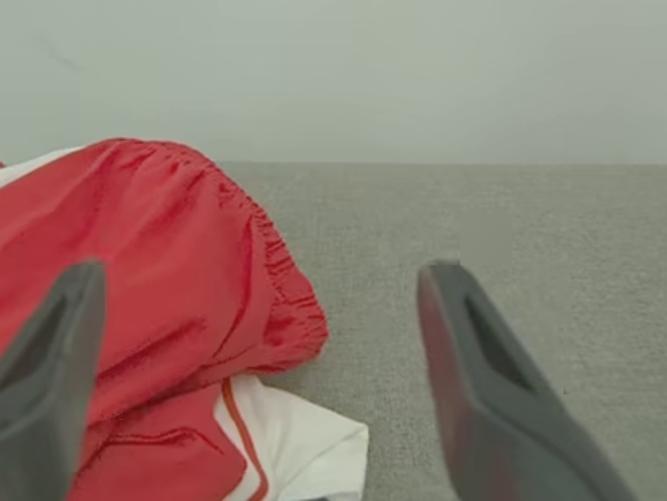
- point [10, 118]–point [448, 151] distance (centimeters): 35.4
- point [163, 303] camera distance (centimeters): 22.6
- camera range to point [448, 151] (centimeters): 63.6
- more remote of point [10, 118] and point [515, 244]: point [10, 118]
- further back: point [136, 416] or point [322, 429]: point [322, 429]
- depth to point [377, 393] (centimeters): 28.6
